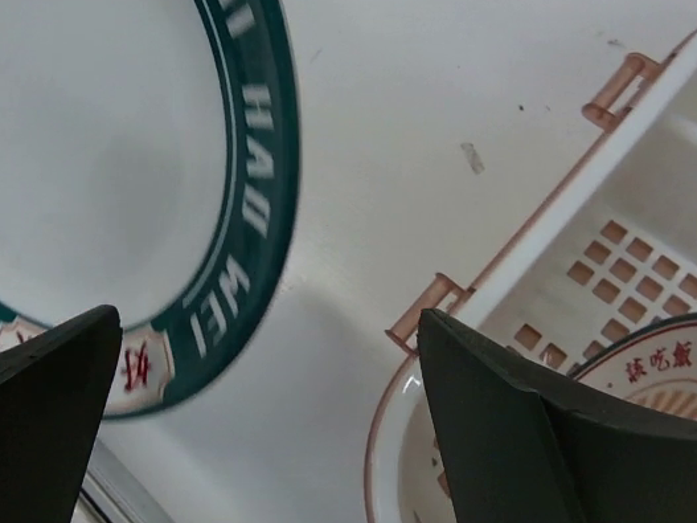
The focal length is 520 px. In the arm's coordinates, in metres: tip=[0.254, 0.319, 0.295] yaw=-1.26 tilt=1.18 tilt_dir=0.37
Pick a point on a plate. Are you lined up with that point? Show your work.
Plate: pixel (77, 122)
Spot straight below the gripper: (266, 318)
Error right in the image ≈ -0.057 m
Error up in the image ≈ 0.059 m
Image right, in the arm's axes = (cos(yaw), sin(yaw)) = (cos(-1.26), sin(-1.26)) = (0.306, -0.952)
Image up, in the arm's axes = (-sin(yaw), cos(yaw)) = (0.952, 0.306)
Move = error right × image right + error up × image up = -0.057 × (0.306, -0.952) + 0.059 × (0.952, 0.306) = (0.039, 0.072) m
New position = tip + move = (0.254, 0.319) + (0.039, 0.072) = (0.293, 0.391) m
Distance to move = √(0.039² + 0.072²) = 0.082 m
Lined up (within 0.02 m)? 0.082 ≥ 0.02, so no
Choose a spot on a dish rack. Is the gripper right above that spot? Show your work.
Dish rack: pixel (599, 265)
Spot straight below the gripper: (266, 318)
Error right in the image ≈ 0.208 m
Error up in the image ≈ 0.083 m
Image right, in the arm's axes = (cos(yaw), sin(yaw)) = (cos(-1.26), sin(-1.26)) = (0.306, -0.952)
Image up, in the arm's axes = (-sin(yaw), cos(yaw)) = (0.952, 0.306)
Move = error right × image right + error up × image up = 0.208 × (0.306, -0.952) + 0.083 × (0.952, 0.306) = (0.143, -0.173) m
New position = tip + move = (0.254, 0.319) + (0.143, -0.173) = (0.397, 0.146) m
Distance to move = √(0.143² + (-0.173)²) = 0.224 m
Lined up (within 0.02 m)? 0.224 ≥ 0.02, so no
